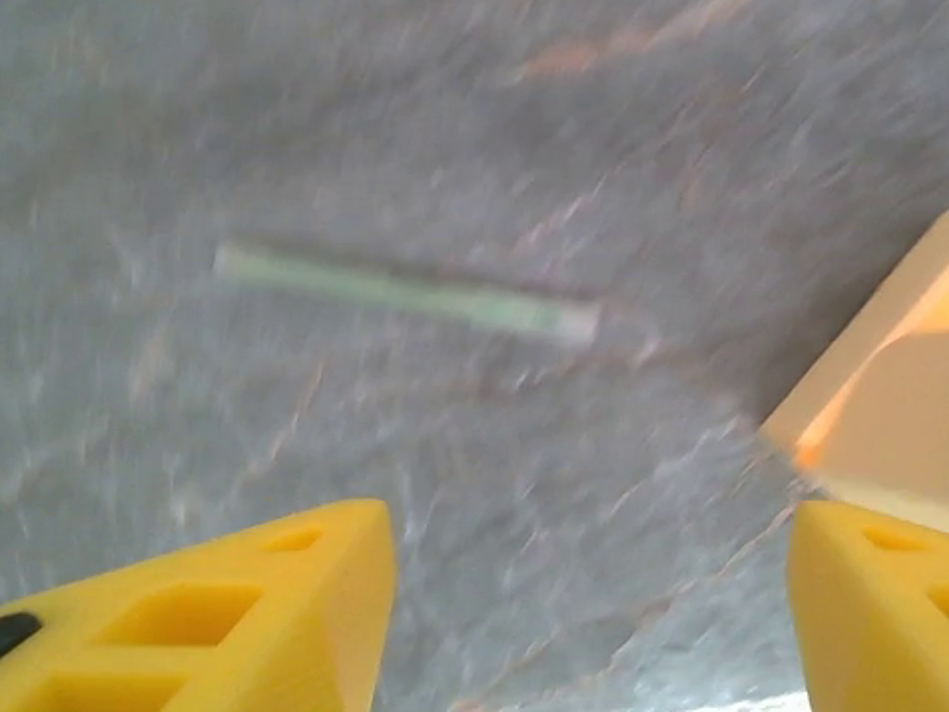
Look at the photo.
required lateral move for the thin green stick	Left
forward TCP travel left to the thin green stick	151 mm
